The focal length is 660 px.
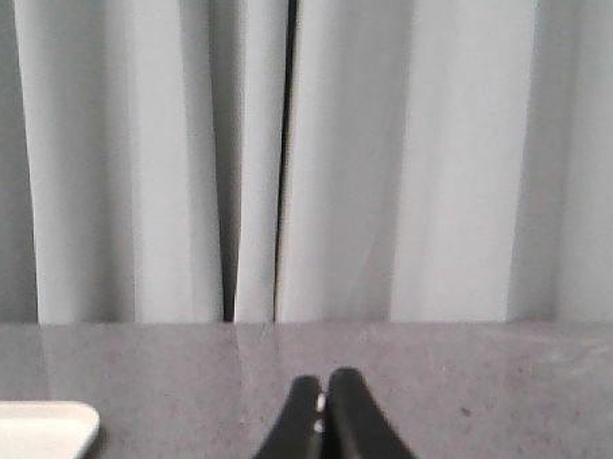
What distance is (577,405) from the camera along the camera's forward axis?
1.594 feet

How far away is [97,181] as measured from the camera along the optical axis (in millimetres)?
685

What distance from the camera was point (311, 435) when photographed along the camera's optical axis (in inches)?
3.53

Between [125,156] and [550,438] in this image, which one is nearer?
[550,438]

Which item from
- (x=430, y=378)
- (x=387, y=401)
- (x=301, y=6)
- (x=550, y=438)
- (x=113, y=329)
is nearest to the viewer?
(x=550, y=438)

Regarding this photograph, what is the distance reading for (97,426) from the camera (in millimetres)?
445

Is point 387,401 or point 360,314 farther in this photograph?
point 360,314

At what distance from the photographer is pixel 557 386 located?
517mm

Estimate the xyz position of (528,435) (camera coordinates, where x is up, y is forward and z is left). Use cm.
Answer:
(-14.0, 44.6, -15.1)

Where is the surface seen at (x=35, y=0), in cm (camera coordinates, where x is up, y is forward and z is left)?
(20.8, 61.9, 24.6)

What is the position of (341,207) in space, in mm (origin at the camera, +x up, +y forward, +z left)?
(22, 667, -35)

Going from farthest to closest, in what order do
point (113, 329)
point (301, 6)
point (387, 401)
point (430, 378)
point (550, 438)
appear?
point (113, 329) → point (301, 6) → point (430, 378) → point (387, 401) → point (550, 438)

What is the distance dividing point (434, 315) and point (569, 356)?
0.514ft

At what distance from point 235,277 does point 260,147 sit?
5.51 inches

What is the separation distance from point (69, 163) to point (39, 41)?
11.6 centimetres

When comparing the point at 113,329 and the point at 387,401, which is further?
the point at 113,329

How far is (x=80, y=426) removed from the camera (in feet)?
1.50

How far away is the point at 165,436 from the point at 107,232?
0.30 m

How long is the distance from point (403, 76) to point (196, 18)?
8.16 inches

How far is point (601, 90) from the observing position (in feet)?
2.15

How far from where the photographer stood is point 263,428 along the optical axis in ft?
1.51

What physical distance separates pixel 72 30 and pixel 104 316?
29.1cm

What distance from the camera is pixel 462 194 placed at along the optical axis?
0.66 m
